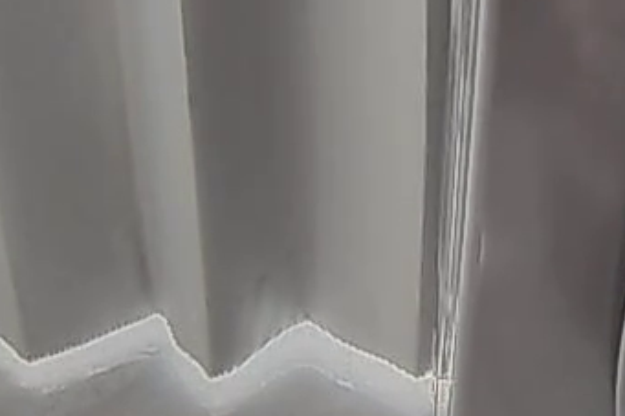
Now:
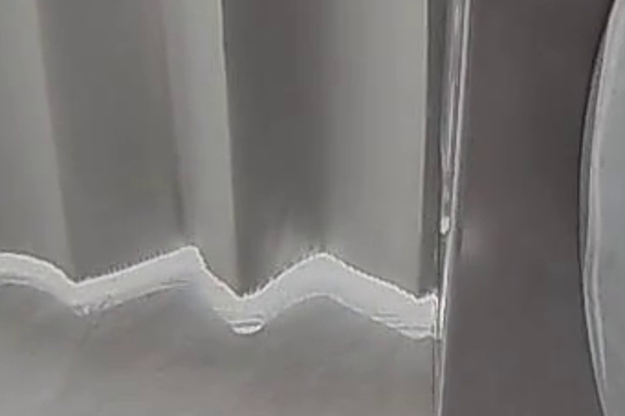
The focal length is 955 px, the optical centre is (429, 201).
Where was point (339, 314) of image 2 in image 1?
[326, 393]
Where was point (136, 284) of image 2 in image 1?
[95, 361]
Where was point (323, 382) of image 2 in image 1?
out of view
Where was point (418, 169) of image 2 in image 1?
[416, 231]
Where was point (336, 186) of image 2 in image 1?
[320, 248]
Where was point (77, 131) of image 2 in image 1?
[25, 192]
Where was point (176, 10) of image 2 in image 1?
[134, 55]
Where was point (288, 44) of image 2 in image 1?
[263, 95]
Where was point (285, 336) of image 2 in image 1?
out of view
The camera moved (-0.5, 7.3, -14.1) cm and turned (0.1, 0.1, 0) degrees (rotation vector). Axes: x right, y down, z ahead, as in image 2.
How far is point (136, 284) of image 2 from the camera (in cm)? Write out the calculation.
Match in image 1: (95, 361)
Lens distortion: too large to triangulate
Estimated depth ~ 118.0 cm
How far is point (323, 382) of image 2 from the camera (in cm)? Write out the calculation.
Match in image 1: out of view, so can't triangulate
Estimated depth ~ 104.7 cm
